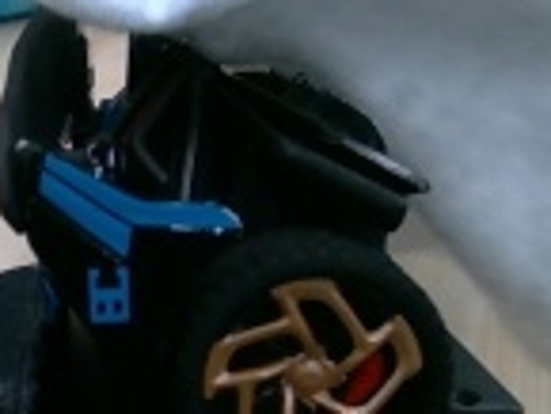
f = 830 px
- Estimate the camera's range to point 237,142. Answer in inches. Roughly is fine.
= 3
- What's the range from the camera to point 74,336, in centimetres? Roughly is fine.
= 8
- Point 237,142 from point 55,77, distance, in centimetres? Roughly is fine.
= 2
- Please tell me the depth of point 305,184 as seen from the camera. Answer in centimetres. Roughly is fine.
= 8
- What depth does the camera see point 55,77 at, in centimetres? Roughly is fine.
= 8
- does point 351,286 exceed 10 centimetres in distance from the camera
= No
